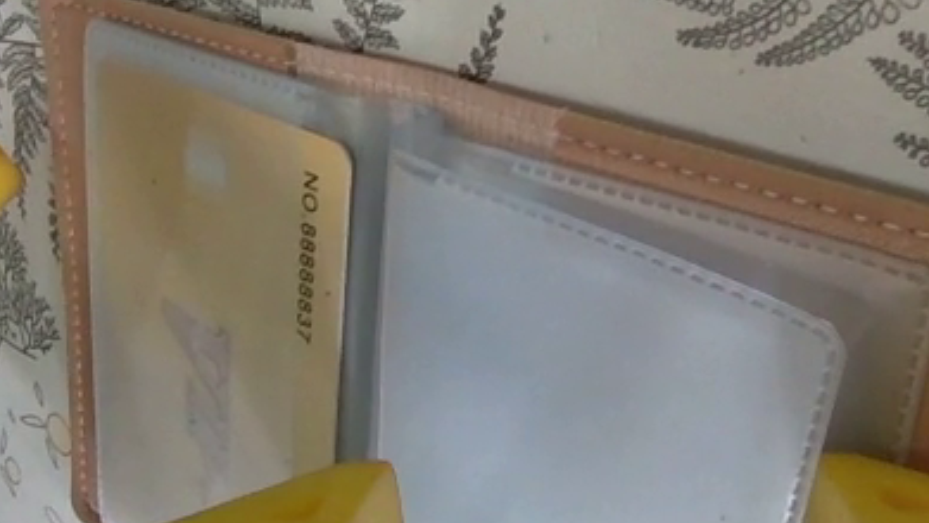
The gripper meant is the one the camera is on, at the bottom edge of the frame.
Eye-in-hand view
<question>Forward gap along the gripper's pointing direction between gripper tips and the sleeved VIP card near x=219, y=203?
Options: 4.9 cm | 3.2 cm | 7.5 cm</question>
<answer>4.9 cm</answer>
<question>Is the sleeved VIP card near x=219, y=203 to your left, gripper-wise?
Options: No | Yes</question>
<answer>Yes</answer>
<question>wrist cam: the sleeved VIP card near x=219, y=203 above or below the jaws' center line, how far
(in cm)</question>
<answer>up 0.8 cm</answer>
